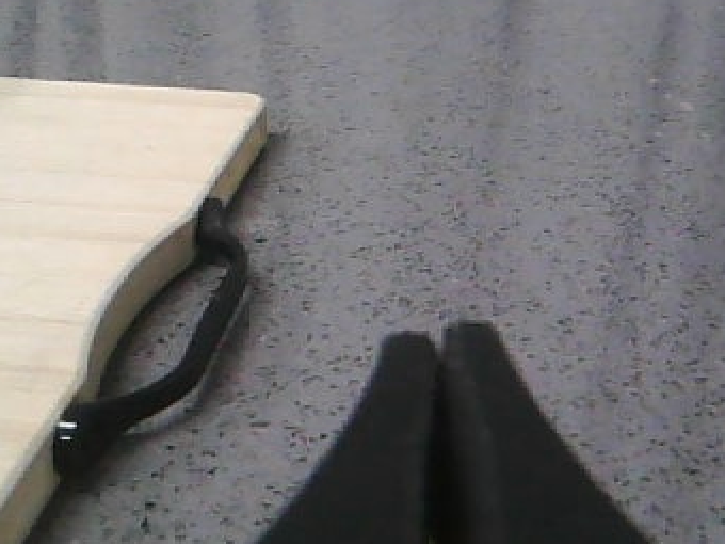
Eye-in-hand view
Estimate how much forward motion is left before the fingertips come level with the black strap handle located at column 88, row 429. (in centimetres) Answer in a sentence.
To be level with the black strap handle located at column 88, row 429, the gripper must still advance 9.3 centimetres.
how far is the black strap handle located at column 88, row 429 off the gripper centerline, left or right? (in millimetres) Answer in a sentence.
The horizontal offset in the image from the tool tip to the black strap handle located at column 88, row 429 is 78 millimetres left.
